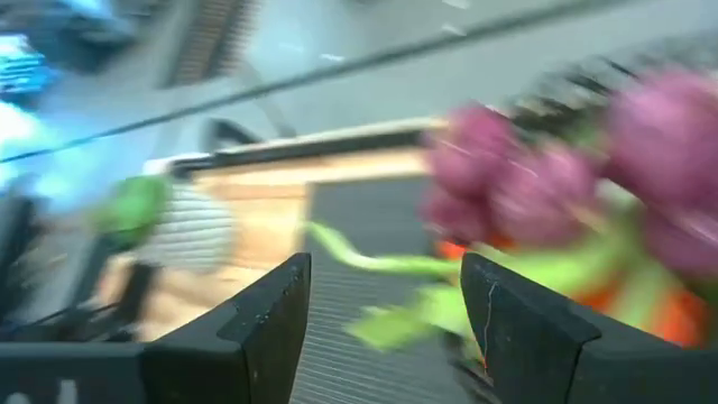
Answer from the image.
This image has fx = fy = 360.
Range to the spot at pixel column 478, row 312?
About 0.094 m
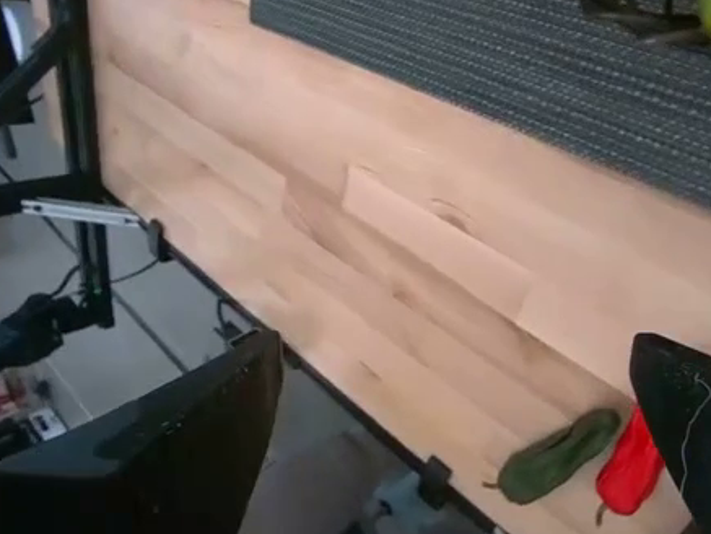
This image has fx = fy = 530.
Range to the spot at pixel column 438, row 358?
About 0.451 m
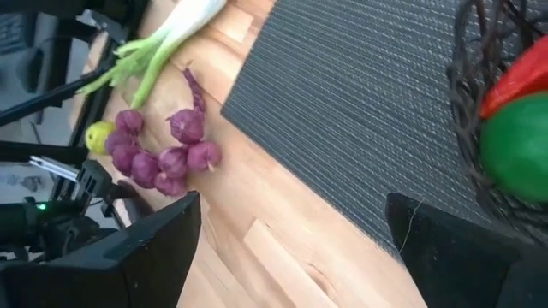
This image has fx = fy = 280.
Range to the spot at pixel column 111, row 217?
About 0.603 m
